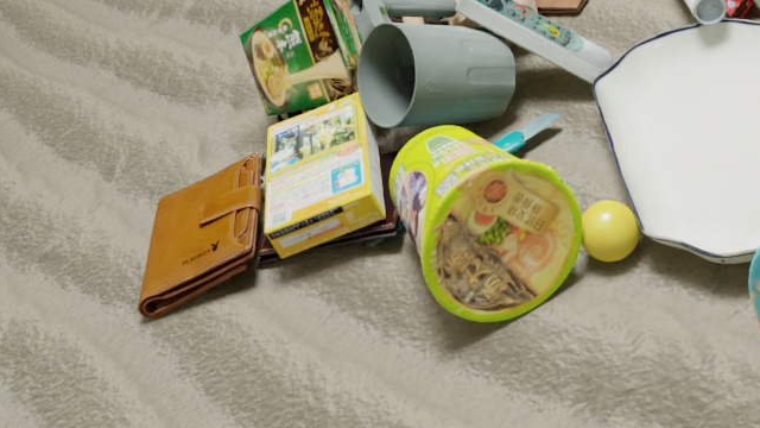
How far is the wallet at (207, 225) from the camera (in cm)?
87.6
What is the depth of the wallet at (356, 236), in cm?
85.6
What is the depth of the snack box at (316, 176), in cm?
85.6
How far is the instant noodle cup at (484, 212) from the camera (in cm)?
74.8
